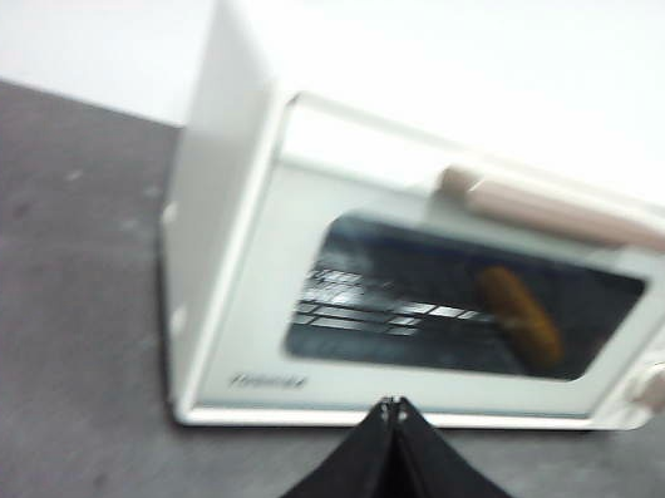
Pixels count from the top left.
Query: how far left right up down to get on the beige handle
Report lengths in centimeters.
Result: 6.6 cm to the right / 1.9 cm up
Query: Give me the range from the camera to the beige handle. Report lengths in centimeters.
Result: 25.8 cm
